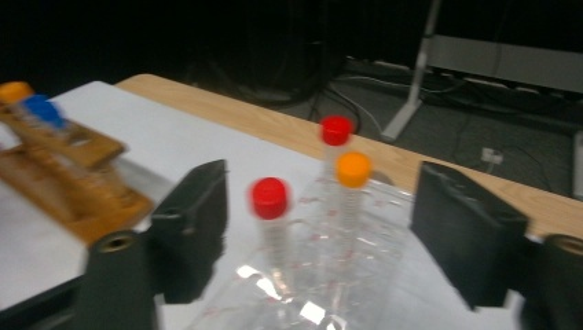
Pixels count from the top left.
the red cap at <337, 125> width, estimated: 1.9 centimeters.
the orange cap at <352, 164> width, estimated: 1.9 centimeters.
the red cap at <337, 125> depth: 19.4 centimeters.
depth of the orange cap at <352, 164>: 17.2 centimeters.
